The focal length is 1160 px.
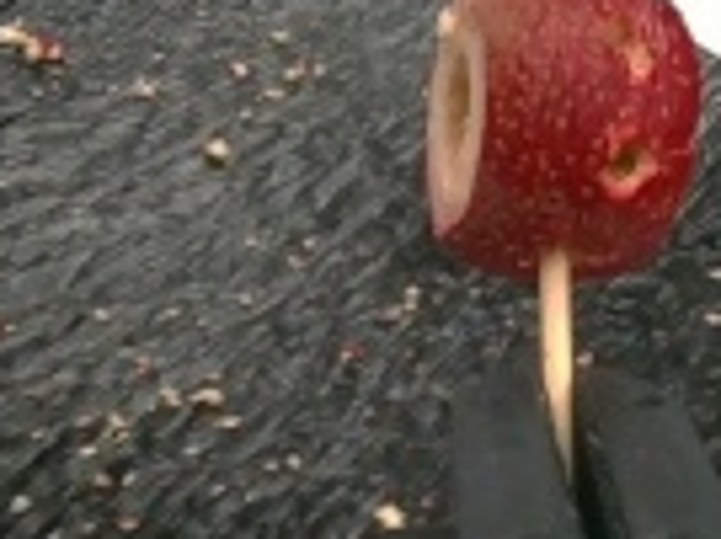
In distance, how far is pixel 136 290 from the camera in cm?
19.6

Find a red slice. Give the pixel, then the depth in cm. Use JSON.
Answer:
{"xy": [563, 109], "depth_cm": 8.8}

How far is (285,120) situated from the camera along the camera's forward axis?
24.0 centimetres

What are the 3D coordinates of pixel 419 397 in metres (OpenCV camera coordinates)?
(0.010, 0.021, 0.190)

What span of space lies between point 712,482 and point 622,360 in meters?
0.130

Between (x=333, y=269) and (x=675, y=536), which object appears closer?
(x=675, y=536)

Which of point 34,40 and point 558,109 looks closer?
point 558,109

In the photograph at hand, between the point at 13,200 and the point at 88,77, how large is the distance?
0.039m

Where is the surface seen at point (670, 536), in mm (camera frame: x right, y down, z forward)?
(20, 17, 71)

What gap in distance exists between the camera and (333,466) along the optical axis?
0.571ft

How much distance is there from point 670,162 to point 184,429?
103mm

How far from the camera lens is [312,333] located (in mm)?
196

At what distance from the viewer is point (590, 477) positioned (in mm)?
83

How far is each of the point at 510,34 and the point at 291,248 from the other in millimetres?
125

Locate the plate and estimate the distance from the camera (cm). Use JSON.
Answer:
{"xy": [56, 344], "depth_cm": 18.1}

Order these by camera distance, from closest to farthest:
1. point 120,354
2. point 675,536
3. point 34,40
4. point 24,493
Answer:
point 675,536
point 24,493
point 120,354
point 34,40

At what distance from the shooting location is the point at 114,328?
0.617ft

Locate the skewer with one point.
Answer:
[552,333]

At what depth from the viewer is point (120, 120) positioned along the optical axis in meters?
0.228

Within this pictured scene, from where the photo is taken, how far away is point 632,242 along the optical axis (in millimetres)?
93
